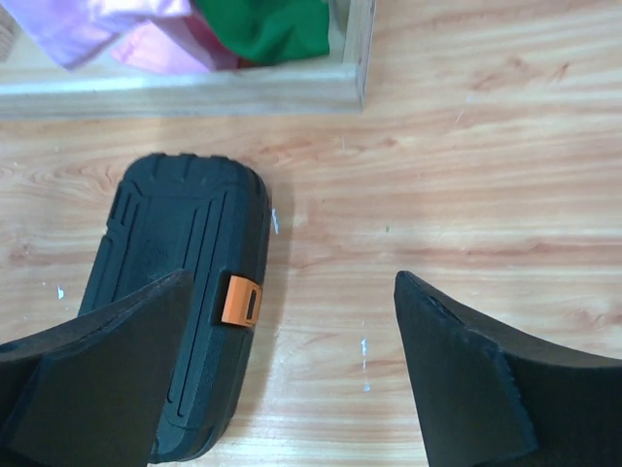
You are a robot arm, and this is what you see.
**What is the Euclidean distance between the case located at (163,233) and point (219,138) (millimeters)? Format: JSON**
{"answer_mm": 147}

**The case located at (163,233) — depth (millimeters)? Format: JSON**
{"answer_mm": 316}

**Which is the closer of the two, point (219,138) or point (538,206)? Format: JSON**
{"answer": "point (538,206)"}

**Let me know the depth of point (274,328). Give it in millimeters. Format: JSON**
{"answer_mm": 338}

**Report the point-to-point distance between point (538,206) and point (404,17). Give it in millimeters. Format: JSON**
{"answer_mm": 245}

